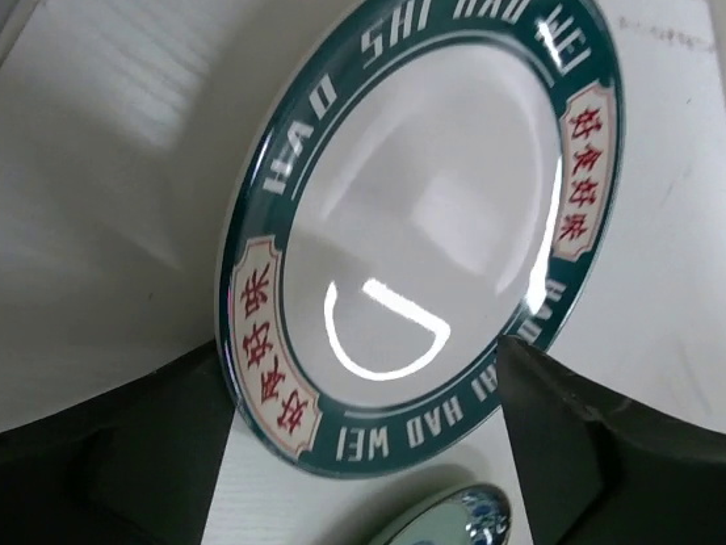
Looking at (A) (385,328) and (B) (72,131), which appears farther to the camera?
(A) (385,328)

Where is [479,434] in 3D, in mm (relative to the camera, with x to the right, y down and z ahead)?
(61, 85, 264)

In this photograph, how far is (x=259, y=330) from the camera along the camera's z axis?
0.14 meters

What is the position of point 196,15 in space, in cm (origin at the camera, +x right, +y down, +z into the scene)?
(-3.6, -5.6, 11.4)

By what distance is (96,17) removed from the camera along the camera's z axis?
0.341 ft

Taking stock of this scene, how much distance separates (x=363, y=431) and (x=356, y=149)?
0.333 ft

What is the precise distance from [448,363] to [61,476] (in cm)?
16.4

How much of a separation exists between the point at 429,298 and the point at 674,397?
41.9 centimetres

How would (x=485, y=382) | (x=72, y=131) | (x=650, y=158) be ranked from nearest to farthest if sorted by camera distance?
(x=72, y=131) → (x=485, y=382) → (x=650, y=158)

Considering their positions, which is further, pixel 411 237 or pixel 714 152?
pixel 714 152

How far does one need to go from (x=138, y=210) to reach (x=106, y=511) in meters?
0.07

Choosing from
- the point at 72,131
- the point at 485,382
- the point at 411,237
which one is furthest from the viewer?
the point at 485,382

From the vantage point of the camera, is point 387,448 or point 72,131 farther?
point 387,448

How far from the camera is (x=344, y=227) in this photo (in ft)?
0.52

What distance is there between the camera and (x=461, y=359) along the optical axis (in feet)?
0.72

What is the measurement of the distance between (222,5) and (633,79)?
0.19m

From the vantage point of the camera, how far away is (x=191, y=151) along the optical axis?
0.407 ft

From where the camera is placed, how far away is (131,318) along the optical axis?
0.427ft

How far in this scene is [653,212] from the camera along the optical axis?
293 mm

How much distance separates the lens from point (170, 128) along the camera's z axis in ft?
0.39

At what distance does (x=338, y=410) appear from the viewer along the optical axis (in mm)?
179

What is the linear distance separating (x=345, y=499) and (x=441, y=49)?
0.574 feet

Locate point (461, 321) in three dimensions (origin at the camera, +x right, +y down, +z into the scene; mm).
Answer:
(41, 20, 211)
